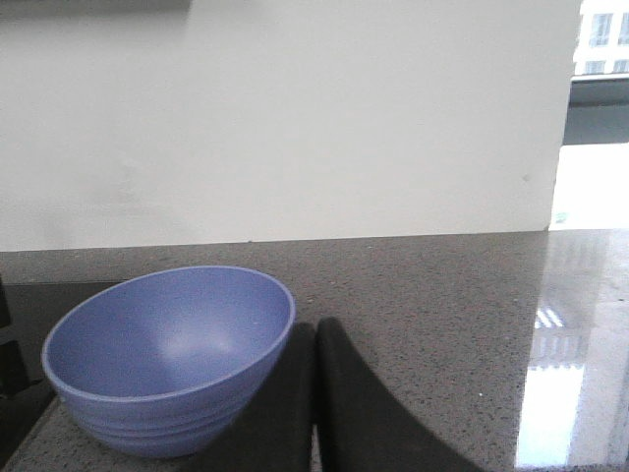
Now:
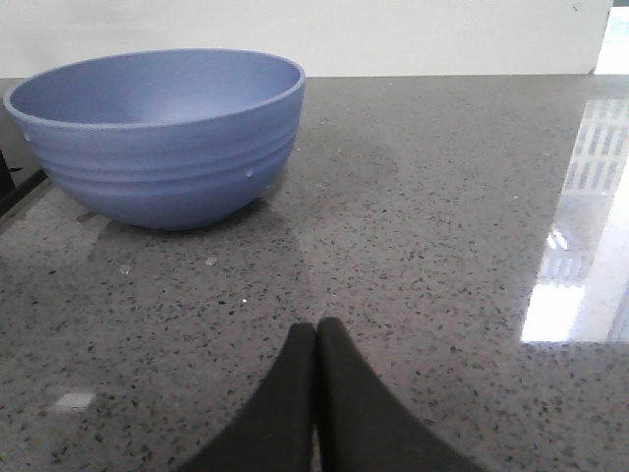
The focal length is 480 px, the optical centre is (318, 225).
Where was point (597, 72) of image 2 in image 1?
[550, 228]
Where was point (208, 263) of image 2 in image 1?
out of view
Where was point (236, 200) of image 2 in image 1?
hidden
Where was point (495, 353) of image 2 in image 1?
out of view
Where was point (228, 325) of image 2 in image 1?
out of view
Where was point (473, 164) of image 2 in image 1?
[444, 352]
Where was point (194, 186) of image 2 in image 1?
[201, 433]
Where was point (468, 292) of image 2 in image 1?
out of view
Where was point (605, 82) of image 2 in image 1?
[559, 236]
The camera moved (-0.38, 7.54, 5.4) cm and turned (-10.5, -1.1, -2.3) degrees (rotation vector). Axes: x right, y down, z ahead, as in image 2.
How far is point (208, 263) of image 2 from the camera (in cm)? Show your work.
Same point in image 1: out of view, so can't triangulate
Depth ≈ 23.7 cm
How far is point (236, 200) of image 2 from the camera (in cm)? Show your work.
Same point in image 1: hidden, so can't triangulate
Depth ≈ 23.8 cm
